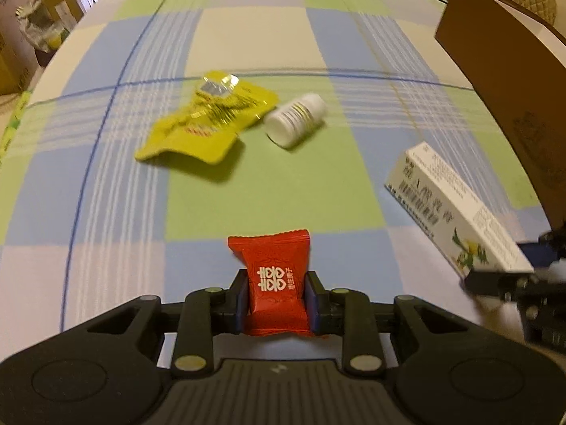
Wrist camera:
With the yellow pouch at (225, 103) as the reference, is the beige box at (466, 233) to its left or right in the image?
Right

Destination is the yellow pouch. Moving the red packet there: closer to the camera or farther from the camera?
Farther

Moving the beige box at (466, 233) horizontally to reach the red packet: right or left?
Left

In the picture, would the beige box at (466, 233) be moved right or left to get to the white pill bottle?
Left

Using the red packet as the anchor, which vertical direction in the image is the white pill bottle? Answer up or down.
Up

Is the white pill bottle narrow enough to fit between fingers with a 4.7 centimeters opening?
Yep

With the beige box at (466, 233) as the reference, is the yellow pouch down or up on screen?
Up

